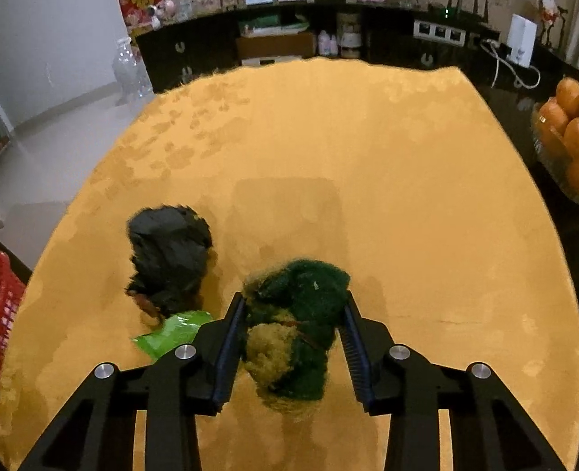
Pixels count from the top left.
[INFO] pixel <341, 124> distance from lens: 30.9 cm.
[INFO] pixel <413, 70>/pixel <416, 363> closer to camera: Pixel <416, 363>.
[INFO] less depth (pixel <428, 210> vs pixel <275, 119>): Pixel <428, 210>.
